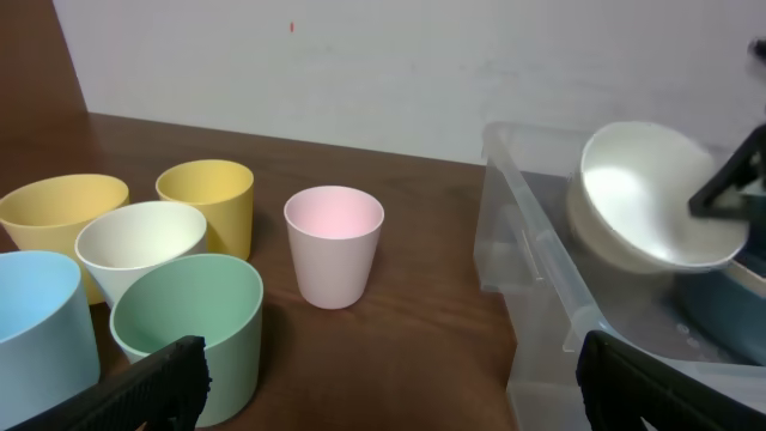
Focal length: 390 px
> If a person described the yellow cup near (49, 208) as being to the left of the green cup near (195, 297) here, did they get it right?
yes
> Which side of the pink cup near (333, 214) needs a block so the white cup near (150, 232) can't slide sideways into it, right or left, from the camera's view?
left
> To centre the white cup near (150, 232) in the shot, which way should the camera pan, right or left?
left
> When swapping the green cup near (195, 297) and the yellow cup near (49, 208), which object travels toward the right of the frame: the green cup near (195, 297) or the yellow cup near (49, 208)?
the yellow cup
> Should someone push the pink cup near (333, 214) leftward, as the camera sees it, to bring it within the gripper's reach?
no
